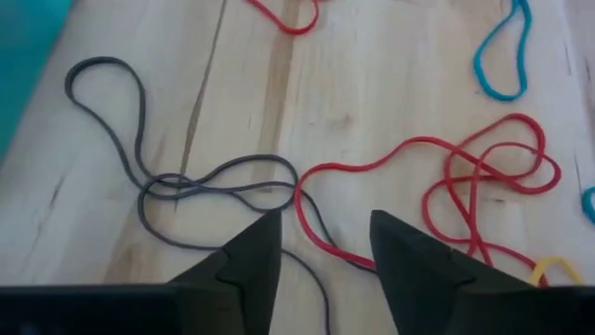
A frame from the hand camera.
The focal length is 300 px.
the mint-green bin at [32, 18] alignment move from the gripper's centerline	Left 13.9 cm, up 7.5 cm.
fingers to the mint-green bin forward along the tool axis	6.3 cm.
